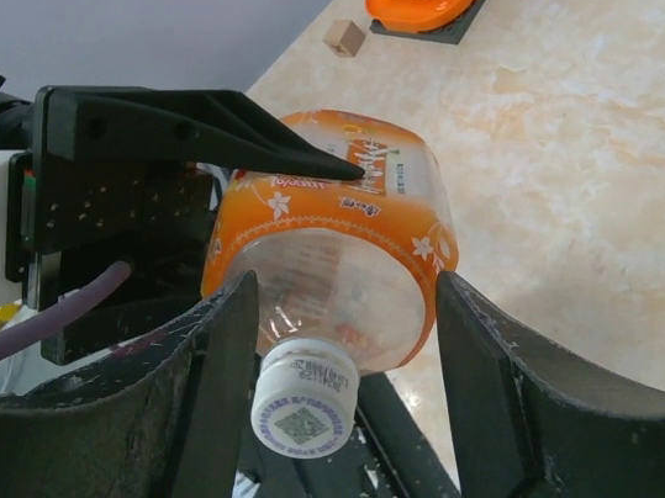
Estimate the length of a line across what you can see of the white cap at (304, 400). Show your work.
True size ≈ 3.5 cm
Edge pixels: (295, 458), (315, 339)
Size in pixels = sqrt((315 - 295)^2 + (458 - 339)^2) = 121 px
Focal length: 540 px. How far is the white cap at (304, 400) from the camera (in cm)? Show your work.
Depth = focal length * true size / size in pixels = 540 * 3.5 / 121 = 15.6 cm
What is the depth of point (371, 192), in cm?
21.3
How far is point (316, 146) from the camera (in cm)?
25.4
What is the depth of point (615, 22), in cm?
44.0
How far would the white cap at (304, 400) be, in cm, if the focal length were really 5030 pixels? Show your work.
Depth = focal length * true size / size in pixels = 5030 * 3.5 / 121 = 145.5 cm
